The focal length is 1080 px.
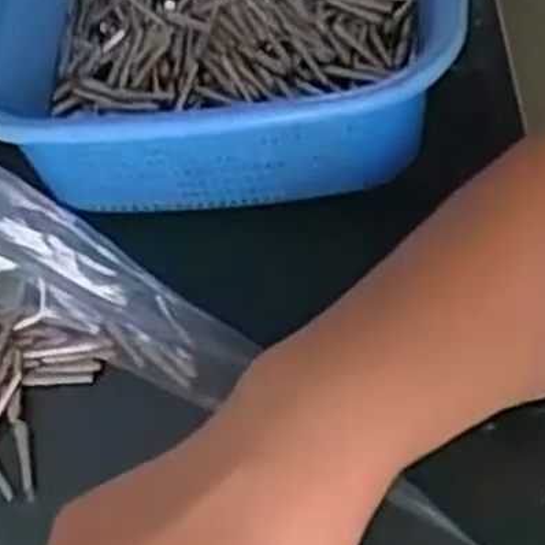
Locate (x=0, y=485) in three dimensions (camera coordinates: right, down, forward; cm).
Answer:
(-10.1, 7.9, 39.9)

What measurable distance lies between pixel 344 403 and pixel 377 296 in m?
0.047

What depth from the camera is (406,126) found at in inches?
16.03

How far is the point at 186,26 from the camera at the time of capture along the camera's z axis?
50.2 centimetres

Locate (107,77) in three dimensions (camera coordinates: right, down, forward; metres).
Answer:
(-0.077, -0.091, 0.513)

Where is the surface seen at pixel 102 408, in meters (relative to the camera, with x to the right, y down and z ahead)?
(-0.065, 0.052, 0.415)

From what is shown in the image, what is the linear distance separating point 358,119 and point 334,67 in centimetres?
9.1

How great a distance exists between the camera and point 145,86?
487 millimetres

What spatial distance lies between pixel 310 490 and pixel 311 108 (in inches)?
5.96

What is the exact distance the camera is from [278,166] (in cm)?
43.3

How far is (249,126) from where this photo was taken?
39.5 centimetres

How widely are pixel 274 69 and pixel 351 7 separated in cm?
5.2

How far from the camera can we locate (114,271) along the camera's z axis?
0.376 metres

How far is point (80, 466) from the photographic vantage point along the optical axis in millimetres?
399

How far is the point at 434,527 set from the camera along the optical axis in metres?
0.347

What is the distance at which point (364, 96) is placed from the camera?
39.3cm
